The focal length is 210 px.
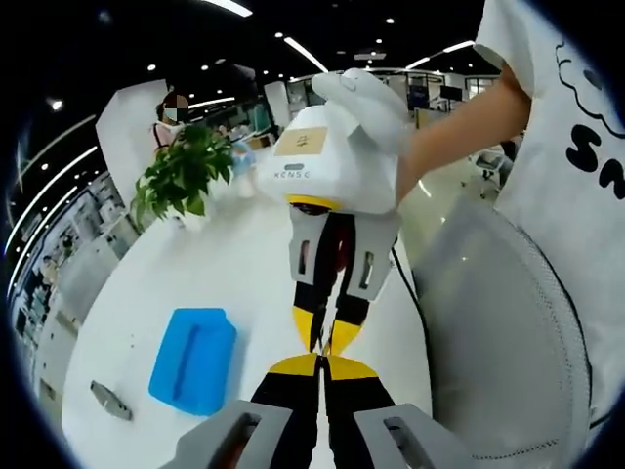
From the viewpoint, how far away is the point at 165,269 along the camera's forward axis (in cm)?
47.9

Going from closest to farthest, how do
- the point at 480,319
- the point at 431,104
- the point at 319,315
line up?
the point at 319,315 < the point at 480,319 < the point at 431,104

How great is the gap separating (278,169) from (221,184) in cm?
105.4

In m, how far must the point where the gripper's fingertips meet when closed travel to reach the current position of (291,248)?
0.087

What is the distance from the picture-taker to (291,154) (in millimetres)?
86

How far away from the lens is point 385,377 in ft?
0.718

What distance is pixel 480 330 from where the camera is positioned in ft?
0.609

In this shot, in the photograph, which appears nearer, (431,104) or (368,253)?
(368,253)

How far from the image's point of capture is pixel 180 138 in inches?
16.83

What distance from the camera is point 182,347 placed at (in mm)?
274

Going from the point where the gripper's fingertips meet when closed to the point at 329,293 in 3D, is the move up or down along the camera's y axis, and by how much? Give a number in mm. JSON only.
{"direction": "up", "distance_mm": 25}

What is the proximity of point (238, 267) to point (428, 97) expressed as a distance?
5163 millimetres

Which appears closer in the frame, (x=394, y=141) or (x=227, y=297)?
(x=394, y=141)

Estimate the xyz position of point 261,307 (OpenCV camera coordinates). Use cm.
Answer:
(-10.9, 9.1, 33.6)

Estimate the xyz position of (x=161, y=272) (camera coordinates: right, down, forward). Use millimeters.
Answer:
(-485, 53, 471)

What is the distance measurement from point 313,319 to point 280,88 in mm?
6637

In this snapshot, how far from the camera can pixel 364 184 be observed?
0.292 feet

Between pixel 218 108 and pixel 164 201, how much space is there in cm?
573.0

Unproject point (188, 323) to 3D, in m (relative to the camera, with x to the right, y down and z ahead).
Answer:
(-0.254, 0.130, 0.309)

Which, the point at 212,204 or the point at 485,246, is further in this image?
the point at 212,204

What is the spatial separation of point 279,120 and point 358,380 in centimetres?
651.9

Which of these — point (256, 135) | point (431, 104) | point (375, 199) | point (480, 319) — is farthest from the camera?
point (431, 104)

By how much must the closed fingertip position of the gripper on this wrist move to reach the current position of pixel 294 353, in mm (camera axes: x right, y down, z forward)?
(-46, 81, 150)

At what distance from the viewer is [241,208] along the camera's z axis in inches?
25.36

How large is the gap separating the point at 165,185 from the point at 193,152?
4.77 inches

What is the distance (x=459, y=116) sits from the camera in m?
0.143

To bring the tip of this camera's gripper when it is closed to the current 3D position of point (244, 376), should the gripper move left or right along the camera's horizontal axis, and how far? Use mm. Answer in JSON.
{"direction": "left", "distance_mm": 119}
